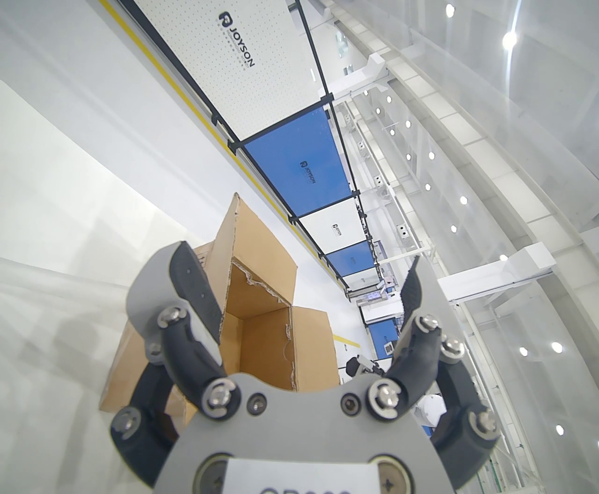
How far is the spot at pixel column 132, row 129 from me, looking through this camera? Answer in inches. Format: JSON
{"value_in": 46.3}

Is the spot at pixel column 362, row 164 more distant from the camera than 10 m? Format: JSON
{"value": false}

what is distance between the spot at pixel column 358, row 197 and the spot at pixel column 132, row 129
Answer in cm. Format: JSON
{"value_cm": 254.0}

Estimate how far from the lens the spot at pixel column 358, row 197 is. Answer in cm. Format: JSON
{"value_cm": 306.4}

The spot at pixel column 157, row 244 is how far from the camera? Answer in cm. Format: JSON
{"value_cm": 46.0}

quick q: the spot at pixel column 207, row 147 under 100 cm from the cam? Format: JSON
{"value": false}

